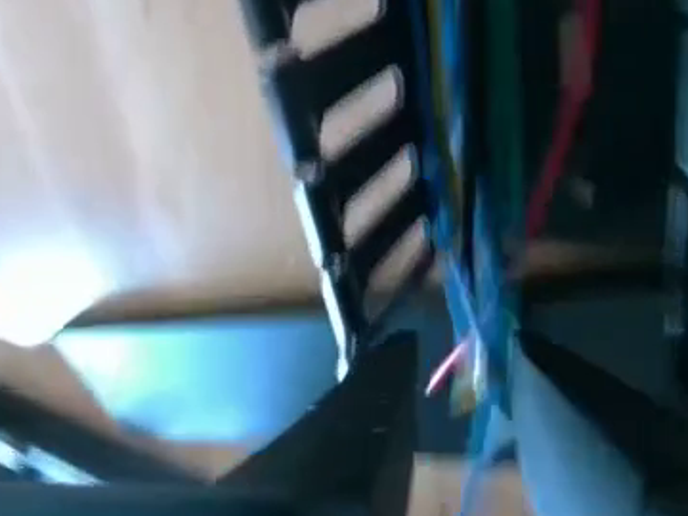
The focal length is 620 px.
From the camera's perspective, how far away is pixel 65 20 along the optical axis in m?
0.151

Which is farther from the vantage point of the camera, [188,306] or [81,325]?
[81,325]

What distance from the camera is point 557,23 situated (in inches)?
3.52

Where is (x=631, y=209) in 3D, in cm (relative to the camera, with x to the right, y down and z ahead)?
(5.0, -0.8, 10.2)

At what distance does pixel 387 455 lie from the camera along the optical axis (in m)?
0.063

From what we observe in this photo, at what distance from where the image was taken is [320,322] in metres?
0.168

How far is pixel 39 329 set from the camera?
261mm

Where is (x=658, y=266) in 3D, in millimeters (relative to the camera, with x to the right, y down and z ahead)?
(56, 2, 105)

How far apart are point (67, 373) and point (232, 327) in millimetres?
119

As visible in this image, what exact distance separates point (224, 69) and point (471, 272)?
0.070 meters

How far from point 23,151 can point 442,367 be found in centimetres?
13.8

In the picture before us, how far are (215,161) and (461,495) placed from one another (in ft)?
0.388

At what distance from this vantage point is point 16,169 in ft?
0.652

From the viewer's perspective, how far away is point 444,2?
8.8 centimetres

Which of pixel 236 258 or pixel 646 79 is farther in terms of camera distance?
pixel 236 258

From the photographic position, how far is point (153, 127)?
0.156 meters

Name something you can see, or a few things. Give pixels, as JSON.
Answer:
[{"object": "cables", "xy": [461, 188]}]
